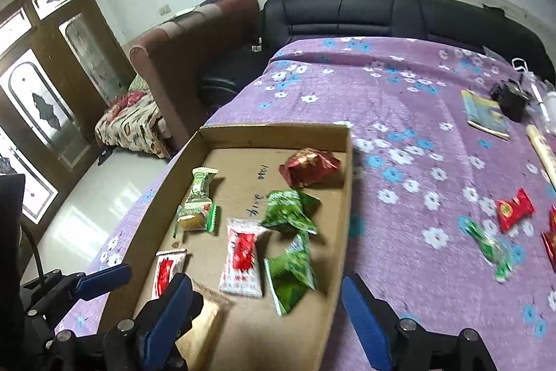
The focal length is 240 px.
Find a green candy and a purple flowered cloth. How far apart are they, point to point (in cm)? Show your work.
Green candy: at (288, 209), depth: about 20.8 cm
Purple flowered cloth: at (426, 172), depth: about 21.8 cm
Offset in the image plane: about 16.1 cm
Depth offset = 21.8 - 20.8 = 1.0 cm
Straight-line distance = sqrt(offset in the image plane^2 + depth offset^2) = sqrt(16.1^2 + 1.0^2) = 16.1 cm
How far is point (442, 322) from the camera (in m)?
0.141
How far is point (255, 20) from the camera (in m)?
1.258
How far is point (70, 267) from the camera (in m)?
1.455
